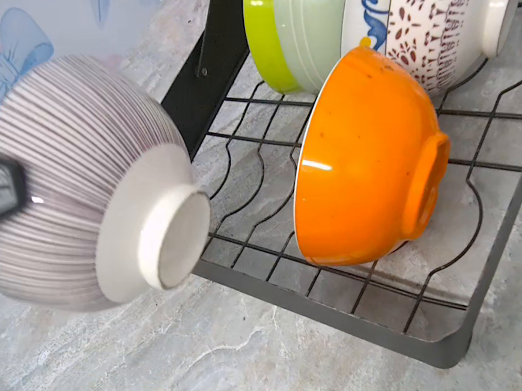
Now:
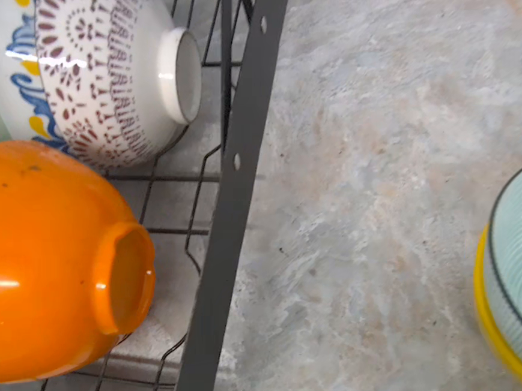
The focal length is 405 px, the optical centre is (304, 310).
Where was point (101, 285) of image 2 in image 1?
[418, 181]
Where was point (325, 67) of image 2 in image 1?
out of view
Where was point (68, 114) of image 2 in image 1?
[401, 34]
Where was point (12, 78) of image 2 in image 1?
[363, 0]
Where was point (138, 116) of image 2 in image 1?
[458, 41]
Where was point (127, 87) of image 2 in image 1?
[462, 9]
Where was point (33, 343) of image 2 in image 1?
[349, 223]
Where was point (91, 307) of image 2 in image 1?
[401, 202]
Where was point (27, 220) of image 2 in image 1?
[376, 110]
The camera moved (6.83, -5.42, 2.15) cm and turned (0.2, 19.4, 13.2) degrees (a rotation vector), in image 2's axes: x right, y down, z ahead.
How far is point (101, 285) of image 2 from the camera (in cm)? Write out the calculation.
In image 1: (418, 181)
Lens distortion: small, but non-square pixels can throw off triangulation
Depth ≈ 19.2 cm
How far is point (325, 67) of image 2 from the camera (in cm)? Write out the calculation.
In image 1: out of view, so can't triangulate
Depth ≈ 30.9 cm
